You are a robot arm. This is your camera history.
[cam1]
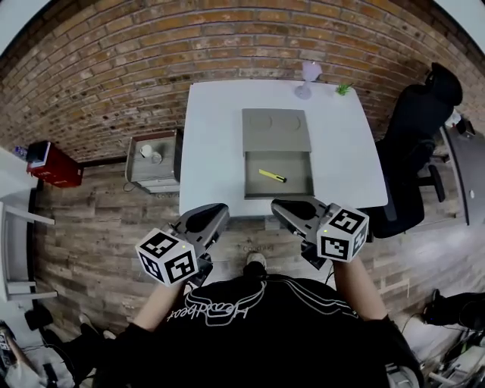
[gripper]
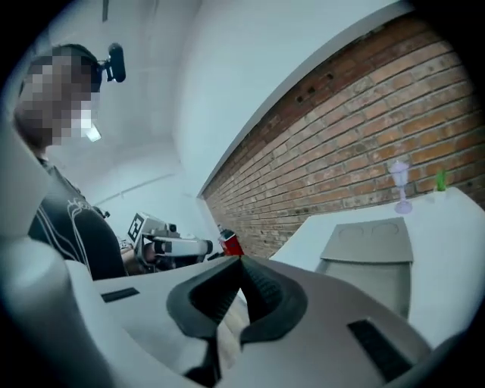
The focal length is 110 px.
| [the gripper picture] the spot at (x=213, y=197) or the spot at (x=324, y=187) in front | The spot at (x=324, y=187) |
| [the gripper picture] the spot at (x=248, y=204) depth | 113.4 centimeters |
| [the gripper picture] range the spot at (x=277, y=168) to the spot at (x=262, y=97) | 41.6 centimeters |
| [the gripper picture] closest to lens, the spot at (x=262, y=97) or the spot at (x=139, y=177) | The spot at (x=262, y=97) |
